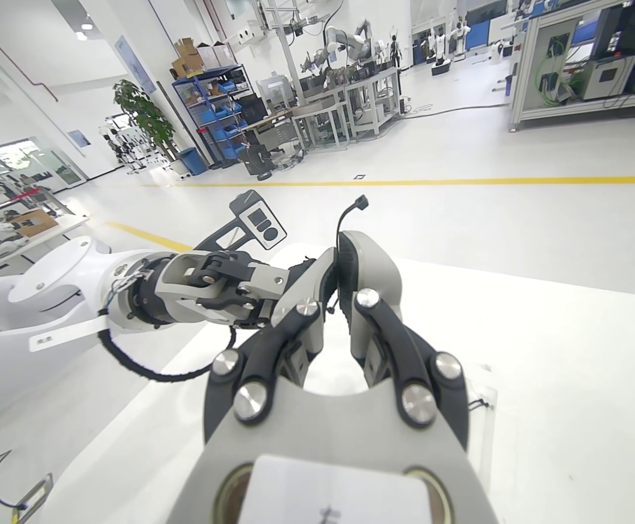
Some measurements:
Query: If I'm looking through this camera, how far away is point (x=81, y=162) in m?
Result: 4.79 m
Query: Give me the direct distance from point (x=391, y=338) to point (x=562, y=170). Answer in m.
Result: 2.42 m
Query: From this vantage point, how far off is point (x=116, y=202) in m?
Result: 4.36 m
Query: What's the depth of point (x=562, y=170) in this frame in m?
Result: 1.69 m
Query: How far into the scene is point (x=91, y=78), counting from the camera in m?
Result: 4.35 m
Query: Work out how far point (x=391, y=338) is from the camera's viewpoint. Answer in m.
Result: 0.07 m
